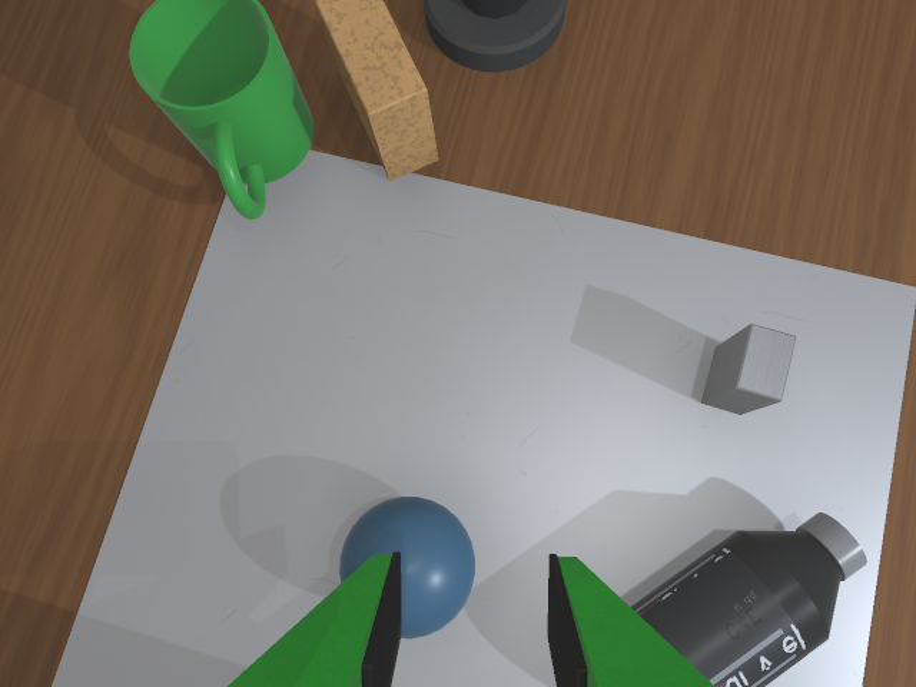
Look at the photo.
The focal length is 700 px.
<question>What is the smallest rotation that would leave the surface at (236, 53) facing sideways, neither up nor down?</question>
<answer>About 1°</answer>
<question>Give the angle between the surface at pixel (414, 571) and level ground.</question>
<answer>About 11°</answer>
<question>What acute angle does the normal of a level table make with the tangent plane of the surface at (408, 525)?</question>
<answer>About 52°</answer>
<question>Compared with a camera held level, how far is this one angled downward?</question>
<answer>About 77°</answer>
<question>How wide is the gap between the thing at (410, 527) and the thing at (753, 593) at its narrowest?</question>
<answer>About 2.5in</answer>
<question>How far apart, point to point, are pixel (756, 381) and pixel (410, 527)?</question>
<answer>About 7.0in</answer>
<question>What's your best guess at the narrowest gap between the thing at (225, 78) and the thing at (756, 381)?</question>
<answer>About 10.3in</answer>
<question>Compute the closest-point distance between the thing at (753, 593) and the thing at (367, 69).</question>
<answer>About 10.4in</answer>
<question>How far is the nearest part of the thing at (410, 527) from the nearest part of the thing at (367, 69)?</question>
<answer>About 7.4in</answer>
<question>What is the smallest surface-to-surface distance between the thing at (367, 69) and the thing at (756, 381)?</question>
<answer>About 7.7in</answer>
